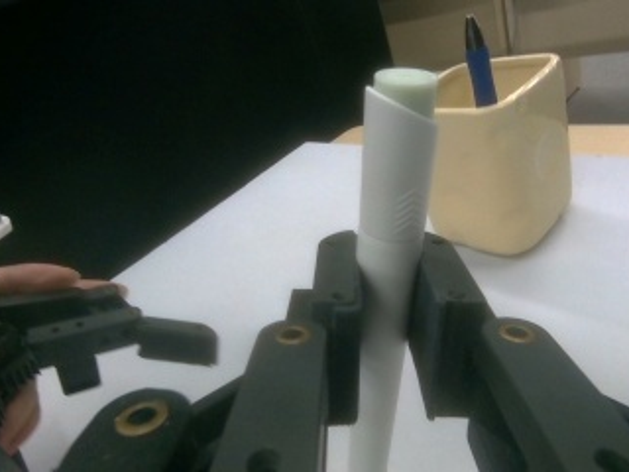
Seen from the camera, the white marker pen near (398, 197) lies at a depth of 8 cm.
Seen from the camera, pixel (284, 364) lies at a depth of 6 cm.
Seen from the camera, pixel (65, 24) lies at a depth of 92 cm.
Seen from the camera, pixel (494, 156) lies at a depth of 24 cm.
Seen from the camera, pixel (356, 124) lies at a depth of 152 cm.
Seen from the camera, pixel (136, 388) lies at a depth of 33 cm.
